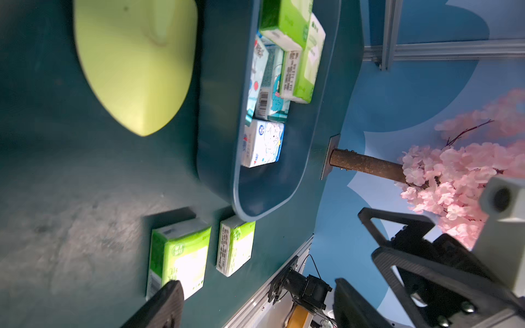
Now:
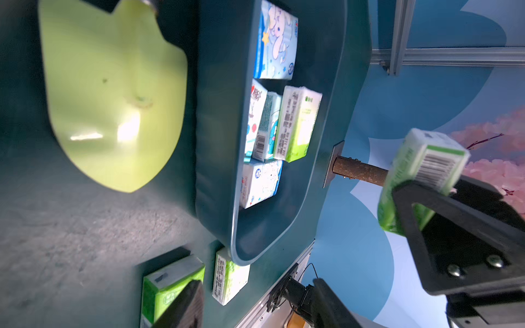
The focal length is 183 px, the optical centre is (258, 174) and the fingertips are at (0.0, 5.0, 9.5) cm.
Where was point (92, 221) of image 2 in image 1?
[106, 158]
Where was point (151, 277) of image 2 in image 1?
[159, 230]
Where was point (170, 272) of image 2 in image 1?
[177, 228]
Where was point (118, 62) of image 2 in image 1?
out of view
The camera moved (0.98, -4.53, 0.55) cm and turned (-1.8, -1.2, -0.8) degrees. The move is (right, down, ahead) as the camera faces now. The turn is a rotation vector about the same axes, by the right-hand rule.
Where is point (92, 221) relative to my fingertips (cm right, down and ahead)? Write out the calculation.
Match in image 1: (106, 158)
Lens distortion: small
Corrected for the turn = (106, 158) rotated by (1.8, 1.2, 0.8) degrees = (112, 150)
Disparity in y = 150 − 221 = -71 px
Pixels from centre = 150 − 174 = -24 px
Depth = (focal length × move down − pixels from centre × move ahead) / disparity = (183 × (-4.53) − (-24) × 0.55) / (-71) = (-828.99 − (-13.2)) / (-71) = -815.79 / (-71) = 11.5 cm
Right of the camera ≈ -10.5 cm
Down from the camera ≈ 2.7 cm
Offset = (right, down, depth) − fingertips = (-10.5, 2.7, 11.5) − (0.0, 5.0, 9.5) = (-10.5, -2.3, 2.0) cm
If I closed now, would that point be between the fingertips? no
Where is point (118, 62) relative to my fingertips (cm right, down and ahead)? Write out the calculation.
Match in image 1: out of view, so can't triangulate
Depth ≈ 9.8 cm
Right of the camera ≈ -7.5 cm
Down from the camera ≈ -5.7 cm
Offset = (right, down, depth) − fingertips = (-7.5, -5.7, 9.8) − (0.0, 5.0, 9.5) = (-7.5, -10.7, 0.3) cm
If I closed now, would that point be between the fingertips? no
